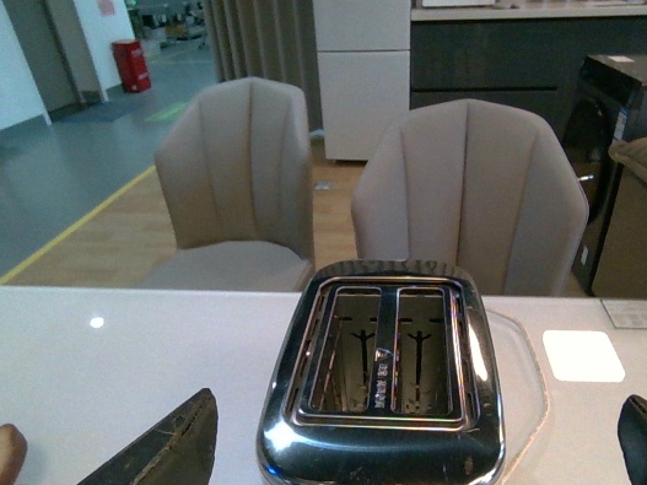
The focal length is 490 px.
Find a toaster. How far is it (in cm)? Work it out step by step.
Location: (381, 436)
Opposite edges: (259, 424), (502, 424)
Size in the image = 502 − 259 = 243 px
Real size ≈ 15.1 cm
Distance = focal length × real size ÷ size in the image = 490 × 15.1 ÷ 243 = 30.4 cm
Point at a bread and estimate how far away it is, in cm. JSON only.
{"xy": [4, 442], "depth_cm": 45.1}
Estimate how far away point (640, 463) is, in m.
0.093
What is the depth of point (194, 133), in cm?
138.7
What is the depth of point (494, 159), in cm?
107.9
